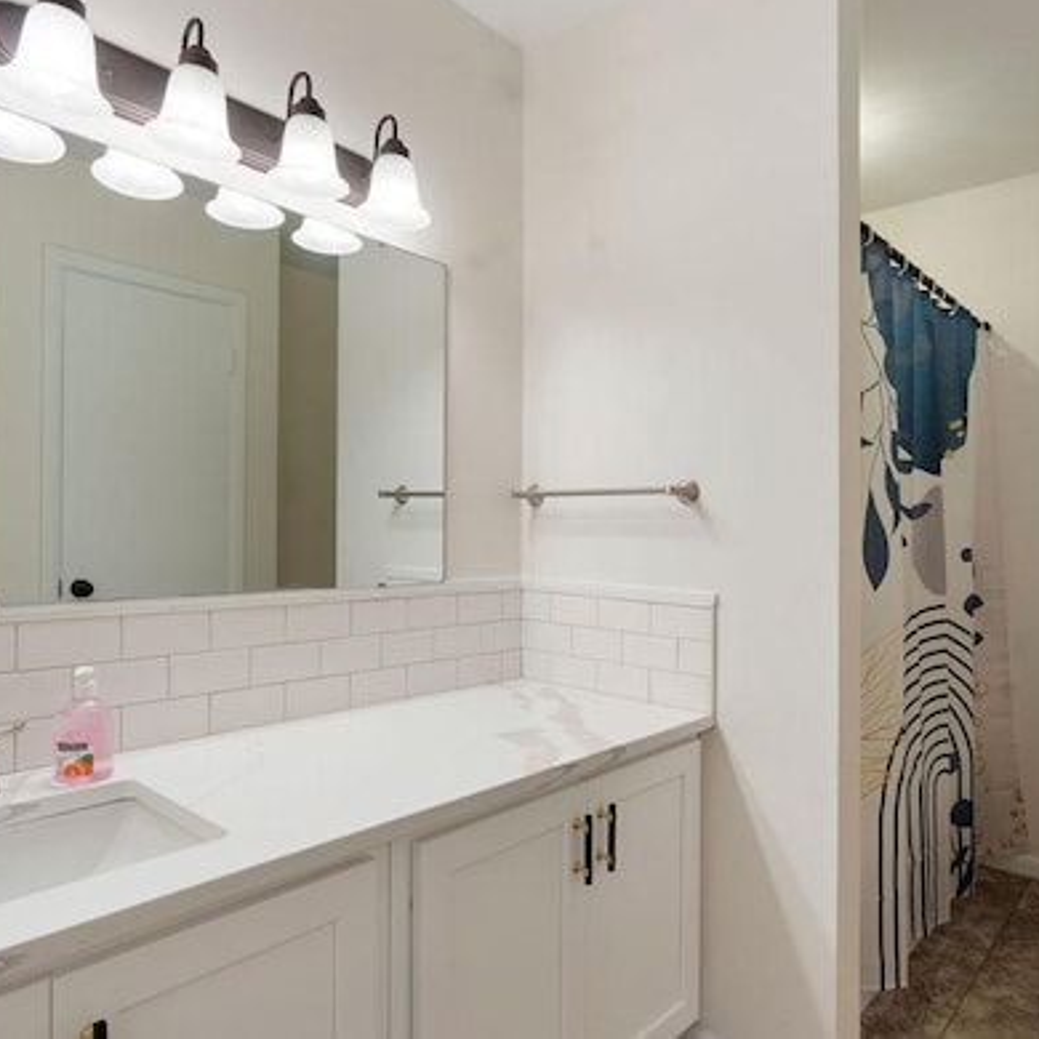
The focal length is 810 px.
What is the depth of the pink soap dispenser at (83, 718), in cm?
122.4
